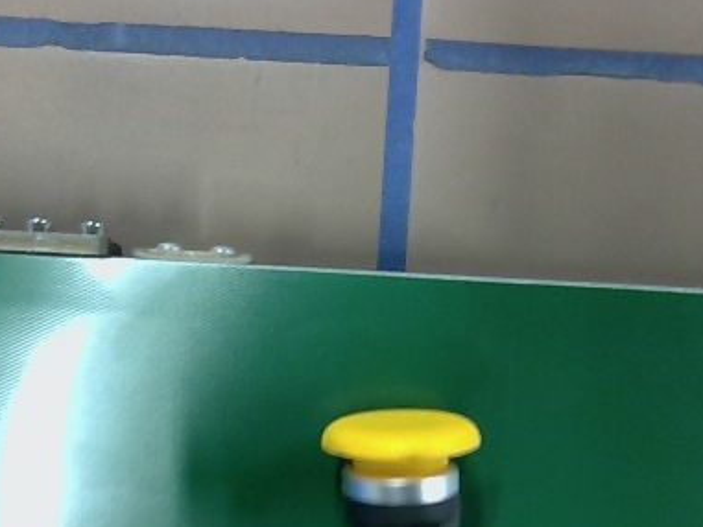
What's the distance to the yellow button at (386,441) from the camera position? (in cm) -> 21.8 cm or so.
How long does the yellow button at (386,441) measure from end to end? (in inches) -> 1.7 in.
